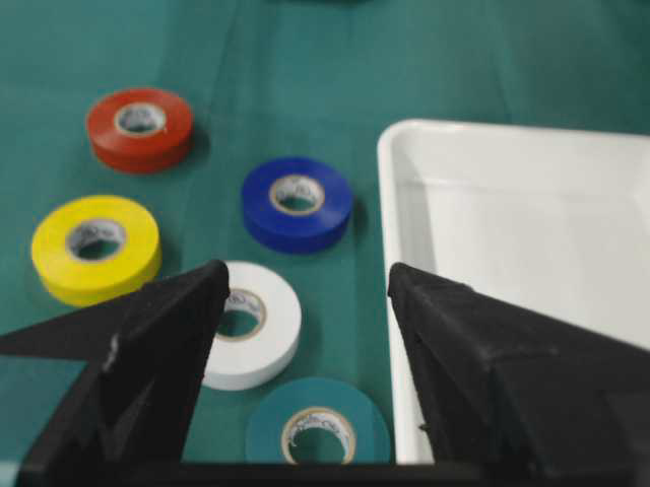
[INFO] camera-to-green cloth @ (280, 76) distance: 55.4 cm
[INFO] gripper opening for the blue tape roll @ (287, 230): 7.2 cm
